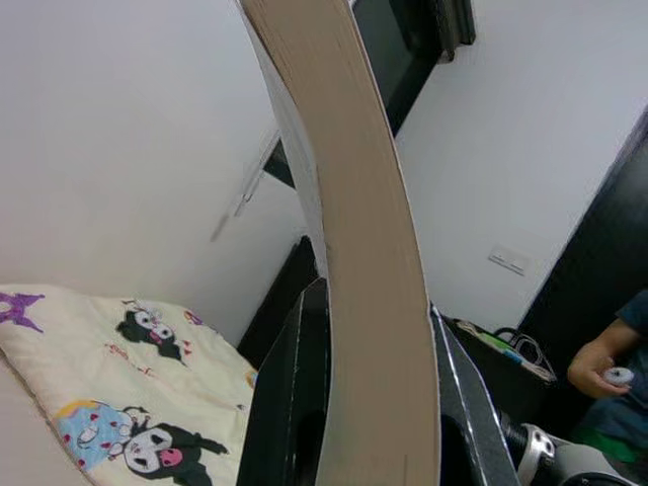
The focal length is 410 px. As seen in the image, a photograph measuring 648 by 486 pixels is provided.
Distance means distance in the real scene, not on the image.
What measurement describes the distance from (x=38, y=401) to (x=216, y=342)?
0.56 meters

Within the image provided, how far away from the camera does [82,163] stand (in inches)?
34.82

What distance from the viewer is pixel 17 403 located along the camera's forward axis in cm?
64.8

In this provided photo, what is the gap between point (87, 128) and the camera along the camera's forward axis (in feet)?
2.83

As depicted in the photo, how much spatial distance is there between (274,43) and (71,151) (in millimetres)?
971

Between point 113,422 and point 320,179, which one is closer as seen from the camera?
point 320,179

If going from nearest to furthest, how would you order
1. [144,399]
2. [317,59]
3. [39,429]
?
[317,59], [39,429], [144,399]

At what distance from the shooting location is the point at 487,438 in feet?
0.21

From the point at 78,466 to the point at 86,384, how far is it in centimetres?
16.1

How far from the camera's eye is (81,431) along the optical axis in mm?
642

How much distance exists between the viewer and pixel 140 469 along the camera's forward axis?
638mm

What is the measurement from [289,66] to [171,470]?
76.3 centimetres

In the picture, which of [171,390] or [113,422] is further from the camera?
[171,390]

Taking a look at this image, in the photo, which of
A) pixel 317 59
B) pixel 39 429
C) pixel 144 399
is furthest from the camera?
pixel 144 399

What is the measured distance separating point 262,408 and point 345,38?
0.06 meters

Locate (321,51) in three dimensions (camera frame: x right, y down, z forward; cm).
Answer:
(-0.1, -2.9, 6.2)

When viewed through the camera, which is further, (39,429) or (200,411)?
(200,411)

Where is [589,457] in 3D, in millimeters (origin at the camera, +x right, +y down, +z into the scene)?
(215, 178, 334)

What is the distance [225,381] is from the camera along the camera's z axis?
3.403 ft

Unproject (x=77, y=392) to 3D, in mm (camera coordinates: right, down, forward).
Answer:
(-436, 263, 702)

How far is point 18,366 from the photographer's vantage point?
706 mm

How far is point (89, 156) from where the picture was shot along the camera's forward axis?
34.98 inches
